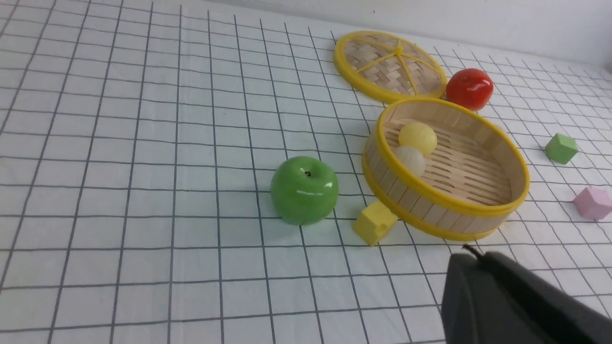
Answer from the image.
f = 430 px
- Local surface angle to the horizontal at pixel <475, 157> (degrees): 2
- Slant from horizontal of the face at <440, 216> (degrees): 90
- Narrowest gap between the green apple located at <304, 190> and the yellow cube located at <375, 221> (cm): 3.7
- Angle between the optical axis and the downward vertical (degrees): 46
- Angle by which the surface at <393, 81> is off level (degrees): 16
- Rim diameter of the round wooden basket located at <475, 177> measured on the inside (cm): 20.7
